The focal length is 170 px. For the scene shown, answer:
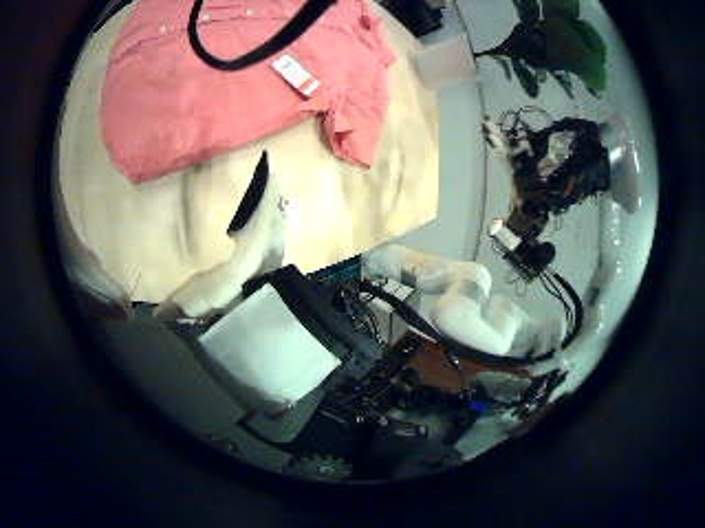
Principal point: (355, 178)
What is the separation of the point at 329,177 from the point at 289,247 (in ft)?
0.477

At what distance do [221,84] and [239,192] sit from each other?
157 millimetres

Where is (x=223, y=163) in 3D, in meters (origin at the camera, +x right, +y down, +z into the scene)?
(-0.182, -0.020, 0.192)

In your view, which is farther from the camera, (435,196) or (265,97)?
(435,196)

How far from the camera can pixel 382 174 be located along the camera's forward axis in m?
0.414

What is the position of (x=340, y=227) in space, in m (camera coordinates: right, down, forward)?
(-0.030, 0.101, 0.333)

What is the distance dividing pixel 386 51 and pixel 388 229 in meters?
0.504

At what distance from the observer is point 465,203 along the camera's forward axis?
37.54 inches

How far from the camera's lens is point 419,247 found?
1178mm

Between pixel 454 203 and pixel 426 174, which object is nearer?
pixel 426 174

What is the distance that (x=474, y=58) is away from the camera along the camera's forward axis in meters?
0.424

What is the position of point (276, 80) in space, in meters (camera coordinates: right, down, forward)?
(-0.124, -0.155, 0.225)

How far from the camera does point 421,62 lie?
0.506 m

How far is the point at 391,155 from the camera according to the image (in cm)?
43.5

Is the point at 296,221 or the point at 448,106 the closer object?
the point at 296,221

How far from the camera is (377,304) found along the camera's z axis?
953mm

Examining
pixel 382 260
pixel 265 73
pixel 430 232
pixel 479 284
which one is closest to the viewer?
pixel 265 73

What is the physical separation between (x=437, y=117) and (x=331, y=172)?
582 mm

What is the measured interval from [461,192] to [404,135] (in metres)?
0.773

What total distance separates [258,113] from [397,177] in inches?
14.51

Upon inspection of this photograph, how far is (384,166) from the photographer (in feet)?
1.371

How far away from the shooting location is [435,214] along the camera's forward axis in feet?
2.182

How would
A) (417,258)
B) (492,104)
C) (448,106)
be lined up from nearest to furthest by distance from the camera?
(417,258)
(492,104)
(448,106)
